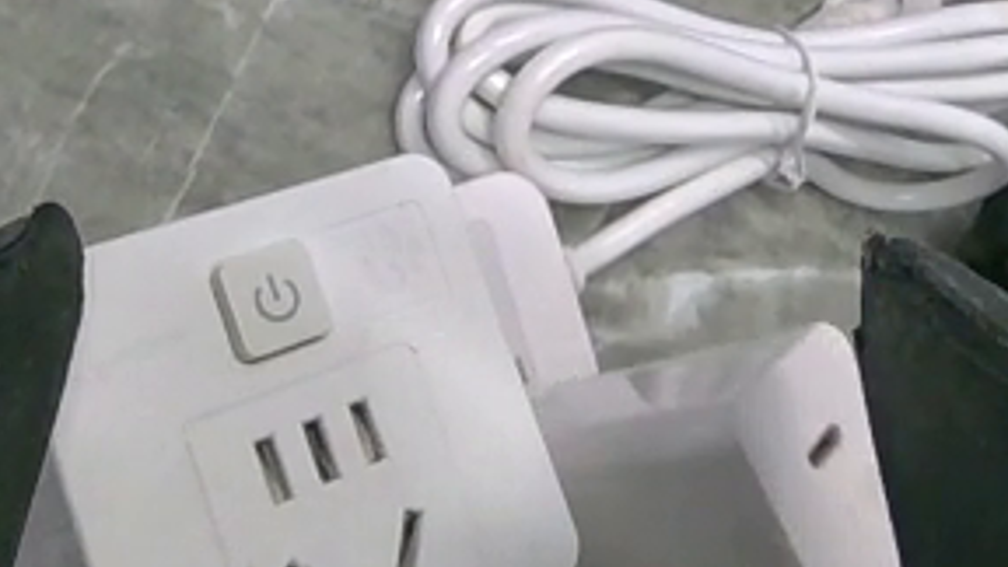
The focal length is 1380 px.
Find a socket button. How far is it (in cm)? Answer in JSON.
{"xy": [267, 295], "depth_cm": 16.4}
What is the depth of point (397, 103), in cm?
28.0
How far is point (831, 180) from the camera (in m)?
0.333
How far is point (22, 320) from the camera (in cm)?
13.5
